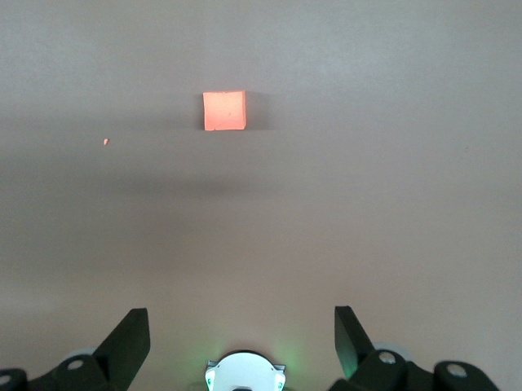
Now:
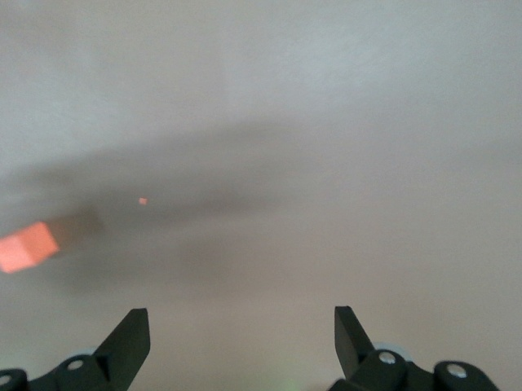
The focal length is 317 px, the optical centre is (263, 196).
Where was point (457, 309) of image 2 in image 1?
[377, 287]
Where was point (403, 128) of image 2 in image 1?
[357, 117]
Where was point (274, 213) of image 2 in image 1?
[231, 174]
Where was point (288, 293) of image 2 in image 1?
[232, 252]
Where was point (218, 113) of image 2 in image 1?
[194, 70]
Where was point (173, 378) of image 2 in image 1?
[110, 319]
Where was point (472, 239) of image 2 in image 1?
[399, 226]
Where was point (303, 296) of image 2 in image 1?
[245, 257]
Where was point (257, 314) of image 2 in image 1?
[200, 267]
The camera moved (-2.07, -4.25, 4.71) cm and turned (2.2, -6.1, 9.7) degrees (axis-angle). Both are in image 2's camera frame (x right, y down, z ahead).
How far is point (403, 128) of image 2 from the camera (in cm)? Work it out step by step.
Match in image 1: (357, 117)
Lens distortion: small
Without the rotation = (357, 117) rotated by (-2.2, 6.1, -9.7) degrees = (379, 109)
Shift in x = 379 − 403 = -24 px
Pixels from centre = 379 − 263 = 116 px
Depth = (focal length × move right − pixels from centre × move ahead) / shift = (317 × (-2.07) − 116 × 4.71) / (-24) = (-656.19 − 546.36) / (-24) = -1202.55 / (-24) = 50.1 cm
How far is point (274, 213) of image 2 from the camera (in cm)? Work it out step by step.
Match in image 1: (231, 174)
Lens distortion: small
Without the rotation = (231, 174) rotated by (-2.2, 6.1, -9.7) degrees = (263, 189)
Shift in y = 189 − 213 = -24 px
Pixels from centre = 189 − 196 = -7 px
Depth = (focal length × move down − pixels from centre × move ahead) / shift = (317 × (-4.25) − (-7) × 4.71) / (-24) = (-1347.25 − (-32.97)) / (-24) = -1314.28 / (-24) = 54.8 cm
